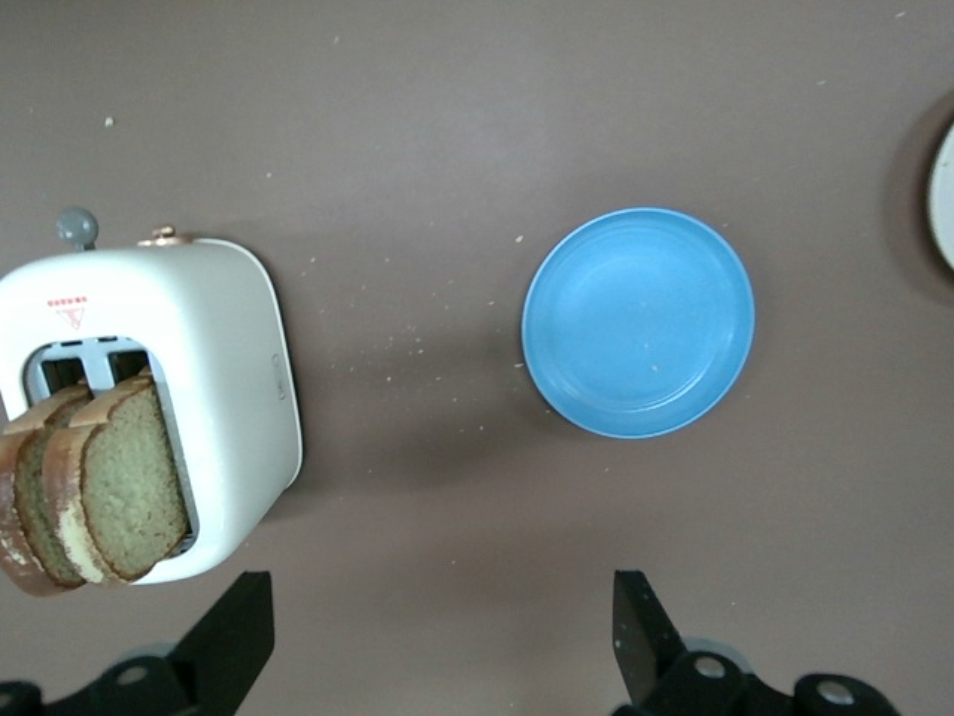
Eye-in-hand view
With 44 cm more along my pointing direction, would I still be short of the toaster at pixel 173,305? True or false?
False

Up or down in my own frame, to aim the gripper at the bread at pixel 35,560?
Down

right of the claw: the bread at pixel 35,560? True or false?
False

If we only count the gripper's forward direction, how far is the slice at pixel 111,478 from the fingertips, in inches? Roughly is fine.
6 in

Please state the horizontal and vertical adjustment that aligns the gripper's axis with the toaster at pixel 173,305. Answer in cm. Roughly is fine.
Left by 18 cm, up by 8 cm

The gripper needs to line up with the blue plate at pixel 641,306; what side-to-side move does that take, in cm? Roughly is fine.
Right by 15 cm

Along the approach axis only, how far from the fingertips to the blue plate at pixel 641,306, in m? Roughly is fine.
0.35 m

